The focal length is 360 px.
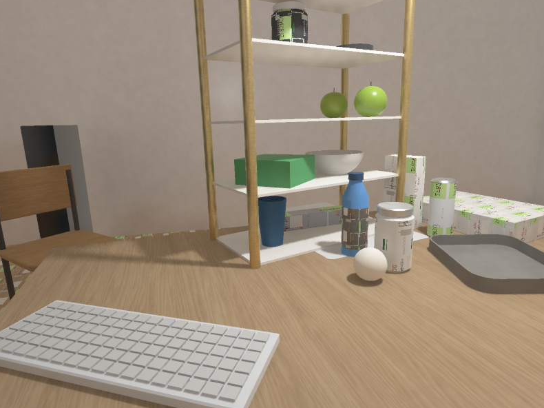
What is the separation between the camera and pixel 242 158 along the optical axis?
0.774 m

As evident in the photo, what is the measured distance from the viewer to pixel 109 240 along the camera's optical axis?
1.930 metres

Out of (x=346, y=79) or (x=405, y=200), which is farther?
(x=346, y=79)

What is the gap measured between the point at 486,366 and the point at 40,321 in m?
0.561

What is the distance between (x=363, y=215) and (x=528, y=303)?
11.59 inches

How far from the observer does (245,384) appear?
14.30 inches

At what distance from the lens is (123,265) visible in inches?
28.24

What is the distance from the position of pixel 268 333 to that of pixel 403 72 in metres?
0.655

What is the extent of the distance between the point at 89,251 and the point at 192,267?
0.890 feet

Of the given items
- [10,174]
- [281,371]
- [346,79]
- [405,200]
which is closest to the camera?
[281,371]

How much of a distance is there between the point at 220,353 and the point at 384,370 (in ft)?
0.607

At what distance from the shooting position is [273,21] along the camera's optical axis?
771 millimetres

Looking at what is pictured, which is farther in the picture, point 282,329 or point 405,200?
point 405,200

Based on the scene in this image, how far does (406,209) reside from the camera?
619 millimetres

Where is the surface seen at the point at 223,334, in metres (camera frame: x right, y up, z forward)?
(-0.061, -0.163, 0.449)

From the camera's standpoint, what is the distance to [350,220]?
2.335 ft

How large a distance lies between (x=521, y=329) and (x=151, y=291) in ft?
1.787

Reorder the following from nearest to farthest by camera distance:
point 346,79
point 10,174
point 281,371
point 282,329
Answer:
point 281,371 < point 282,329 < point 346,79 < point 10,174

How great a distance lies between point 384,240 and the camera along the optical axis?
637 millimetres

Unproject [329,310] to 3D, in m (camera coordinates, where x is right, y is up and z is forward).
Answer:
(0.084, -0.156, 0.526)

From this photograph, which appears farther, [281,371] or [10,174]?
[10,174]

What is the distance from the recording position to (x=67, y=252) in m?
0.801

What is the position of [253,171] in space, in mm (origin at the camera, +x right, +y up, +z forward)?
(-32, 57, 640)
